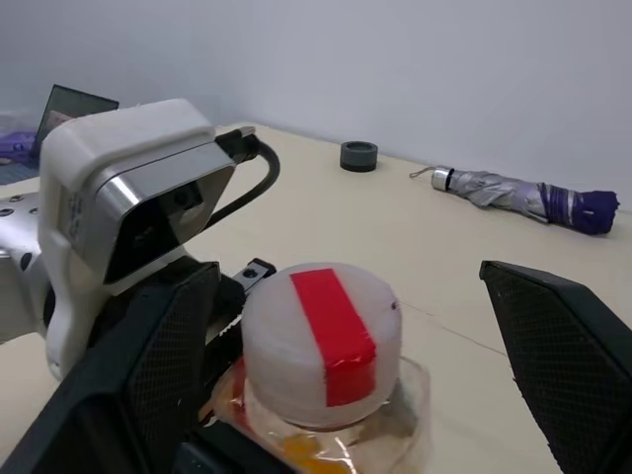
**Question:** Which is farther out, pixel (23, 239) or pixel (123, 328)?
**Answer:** Pixel (23, 239)

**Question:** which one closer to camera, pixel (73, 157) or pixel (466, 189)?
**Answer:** Pixel (73, 157)

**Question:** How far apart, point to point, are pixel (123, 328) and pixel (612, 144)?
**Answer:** ~64.8 centimetres

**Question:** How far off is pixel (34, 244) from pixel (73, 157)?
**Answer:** ~8.6 centimetres

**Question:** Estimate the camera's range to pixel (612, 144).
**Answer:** ~52.0 centimetres

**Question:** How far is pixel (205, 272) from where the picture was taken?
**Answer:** ~9.4 centimetres

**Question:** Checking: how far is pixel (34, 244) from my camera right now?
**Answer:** ~15.9 centimetres

